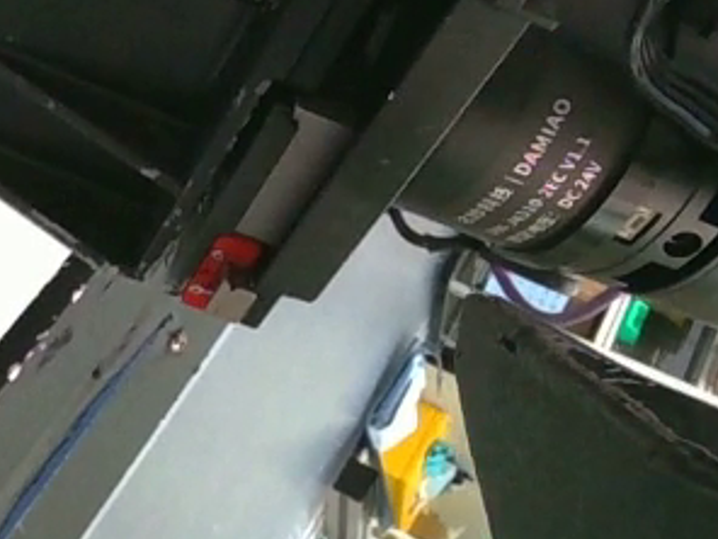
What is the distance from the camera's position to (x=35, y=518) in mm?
361

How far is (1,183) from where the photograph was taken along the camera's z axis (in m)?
0.179

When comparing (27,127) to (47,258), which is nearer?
(27,127)

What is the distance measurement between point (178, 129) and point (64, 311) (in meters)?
0.170

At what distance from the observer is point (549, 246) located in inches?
7.29

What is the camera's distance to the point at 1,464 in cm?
32.8

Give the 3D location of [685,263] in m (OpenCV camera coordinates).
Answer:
(0.053, -0.002, 0.187)

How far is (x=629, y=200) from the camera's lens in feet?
0.580

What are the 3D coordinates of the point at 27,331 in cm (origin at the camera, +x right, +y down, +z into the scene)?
(-10.3, 2.0, 31.4)

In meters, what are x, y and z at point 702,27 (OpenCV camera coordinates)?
(0.053, -0.039, 0.176)

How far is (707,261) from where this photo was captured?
7.23 inches

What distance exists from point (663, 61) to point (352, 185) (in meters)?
0.051

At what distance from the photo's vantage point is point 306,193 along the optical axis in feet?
0.555

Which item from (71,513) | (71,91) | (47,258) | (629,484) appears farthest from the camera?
(71,513)

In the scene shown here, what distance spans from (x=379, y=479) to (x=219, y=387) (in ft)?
1.287

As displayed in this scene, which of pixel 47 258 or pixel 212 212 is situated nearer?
pixel 212 212

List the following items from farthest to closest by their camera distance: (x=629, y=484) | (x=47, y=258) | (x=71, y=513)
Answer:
(x=71, y=513), (x=47, y=258), (x=629, y=484)

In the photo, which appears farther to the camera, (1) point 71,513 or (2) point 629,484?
(1) point 71,513

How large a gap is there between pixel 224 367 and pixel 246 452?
0.101m

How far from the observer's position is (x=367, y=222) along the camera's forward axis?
169 millimetres

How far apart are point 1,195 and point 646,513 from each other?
125 mm

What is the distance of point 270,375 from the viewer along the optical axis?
0.564m

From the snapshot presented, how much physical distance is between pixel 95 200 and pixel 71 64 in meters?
0.026
